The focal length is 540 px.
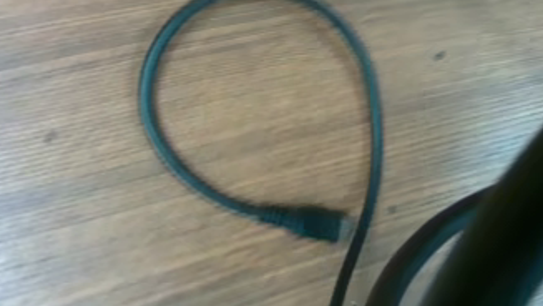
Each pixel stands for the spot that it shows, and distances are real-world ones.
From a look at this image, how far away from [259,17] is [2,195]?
0.437 feet

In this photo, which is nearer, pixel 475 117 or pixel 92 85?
pixel 92 85

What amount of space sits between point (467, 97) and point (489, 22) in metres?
0.046

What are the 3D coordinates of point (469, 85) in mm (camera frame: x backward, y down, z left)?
(-279, -37, -107)

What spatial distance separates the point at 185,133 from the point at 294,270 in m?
0.080

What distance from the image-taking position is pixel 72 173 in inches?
9.64

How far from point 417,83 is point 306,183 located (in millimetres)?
79

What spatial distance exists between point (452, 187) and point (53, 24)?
0.201 m

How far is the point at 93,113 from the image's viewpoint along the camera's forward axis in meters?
0.248

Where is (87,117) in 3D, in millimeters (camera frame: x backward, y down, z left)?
(-248, -15, 77)

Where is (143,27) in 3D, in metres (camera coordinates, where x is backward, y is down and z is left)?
(-0.255, -0.056, 0.055)

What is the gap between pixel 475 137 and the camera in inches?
10.92

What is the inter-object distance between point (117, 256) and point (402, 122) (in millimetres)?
147

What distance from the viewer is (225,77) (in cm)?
25.9

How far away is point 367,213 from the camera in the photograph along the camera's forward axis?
263mm

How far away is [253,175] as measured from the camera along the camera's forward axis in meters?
0.257

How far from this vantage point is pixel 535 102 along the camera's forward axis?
28.5 cm

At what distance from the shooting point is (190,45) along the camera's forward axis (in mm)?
258

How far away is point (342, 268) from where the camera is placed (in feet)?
0.851

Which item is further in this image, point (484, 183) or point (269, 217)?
point (484, 183)
